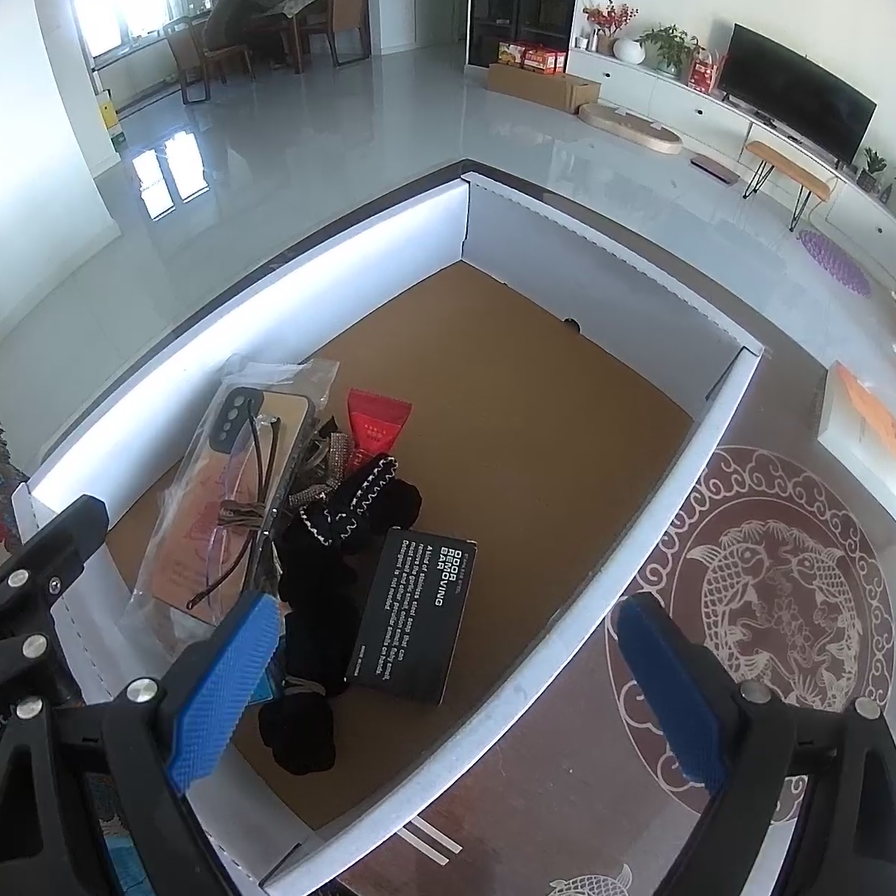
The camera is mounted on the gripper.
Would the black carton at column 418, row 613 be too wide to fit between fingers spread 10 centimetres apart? No.
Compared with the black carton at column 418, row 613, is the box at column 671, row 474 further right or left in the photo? right
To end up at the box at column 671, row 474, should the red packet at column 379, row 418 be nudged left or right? right
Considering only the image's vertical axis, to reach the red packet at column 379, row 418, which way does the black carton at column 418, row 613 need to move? up
